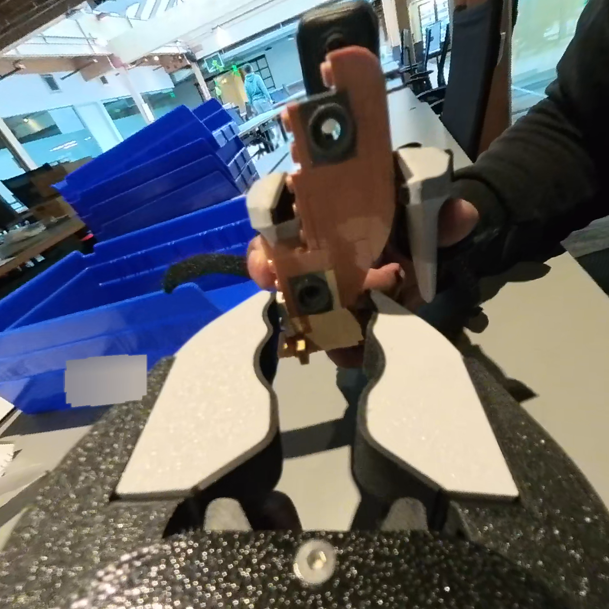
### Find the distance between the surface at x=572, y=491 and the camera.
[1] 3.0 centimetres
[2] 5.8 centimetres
[2]

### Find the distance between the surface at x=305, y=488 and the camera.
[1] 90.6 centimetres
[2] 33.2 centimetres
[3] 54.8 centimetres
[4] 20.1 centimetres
[4]

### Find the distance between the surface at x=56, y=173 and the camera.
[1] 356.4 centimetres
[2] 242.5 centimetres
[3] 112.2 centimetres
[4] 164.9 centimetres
[2]

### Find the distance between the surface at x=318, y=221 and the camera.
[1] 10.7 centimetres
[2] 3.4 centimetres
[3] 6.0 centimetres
[1]

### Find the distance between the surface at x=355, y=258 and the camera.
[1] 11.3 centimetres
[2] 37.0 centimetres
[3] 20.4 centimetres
[1]

